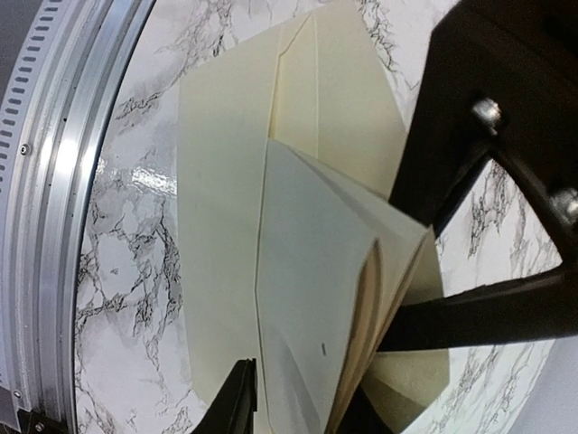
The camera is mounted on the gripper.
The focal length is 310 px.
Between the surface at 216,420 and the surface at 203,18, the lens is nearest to the surface at 216,420.
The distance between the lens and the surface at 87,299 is 9.3 inches.
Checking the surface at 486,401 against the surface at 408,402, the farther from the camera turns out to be the surface at 486,401.
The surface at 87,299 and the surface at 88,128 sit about 5.9 inches from each other.
